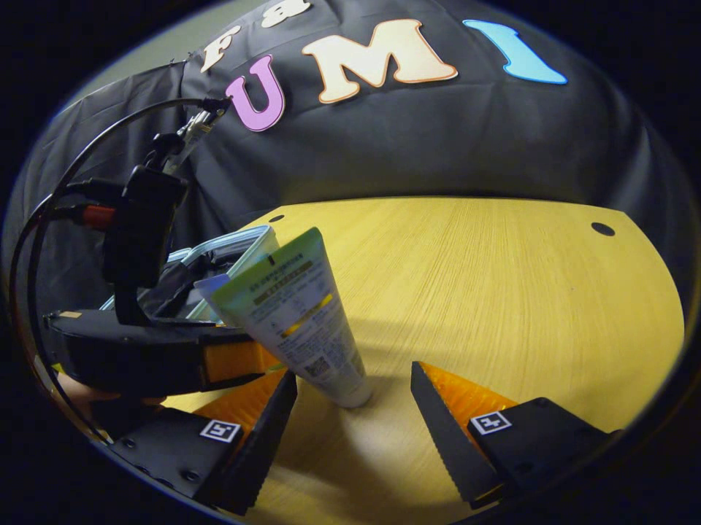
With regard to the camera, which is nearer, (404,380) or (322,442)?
(322,442)

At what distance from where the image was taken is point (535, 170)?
1.293 feet

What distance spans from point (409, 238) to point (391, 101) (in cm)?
41.9

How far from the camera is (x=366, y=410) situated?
6.03 inches

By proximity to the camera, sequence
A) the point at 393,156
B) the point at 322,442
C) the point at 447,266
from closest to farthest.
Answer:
1. the point at 322,442
2. the point at 447,266
3. the point at 393,156

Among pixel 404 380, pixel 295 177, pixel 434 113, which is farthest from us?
pixel 295 177

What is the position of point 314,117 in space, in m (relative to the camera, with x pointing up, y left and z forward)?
(0.480, 0.105, 0.552)

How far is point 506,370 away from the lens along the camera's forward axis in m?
0.14

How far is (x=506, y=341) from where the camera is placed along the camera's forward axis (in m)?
0.17

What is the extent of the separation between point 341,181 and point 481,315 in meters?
0.59

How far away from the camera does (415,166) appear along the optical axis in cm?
54.6

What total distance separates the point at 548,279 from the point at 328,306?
0.28 meters

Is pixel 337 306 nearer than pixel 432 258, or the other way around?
pixel 337 306

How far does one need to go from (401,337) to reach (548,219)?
0.41 meters

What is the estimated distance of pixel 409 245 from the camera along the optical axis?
14.95 inches

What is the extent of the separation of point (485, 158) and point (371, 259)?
1.371ft

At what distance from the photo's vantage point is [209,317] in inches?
9.28

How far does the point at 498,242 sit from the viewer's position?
1.043 feet

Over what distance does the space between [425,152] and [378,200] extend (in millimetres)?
204

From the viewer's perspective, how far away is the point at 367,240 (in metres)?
0.43

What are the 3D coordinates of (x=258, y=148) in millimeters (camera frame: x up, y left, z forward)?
(457, 323, 683)

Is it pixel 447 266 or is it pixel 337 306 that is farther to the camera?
pixel 447 266

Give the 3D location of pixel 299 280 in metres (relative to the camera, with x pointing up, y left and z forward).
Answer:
(-0.008, 0.020, 0.088)
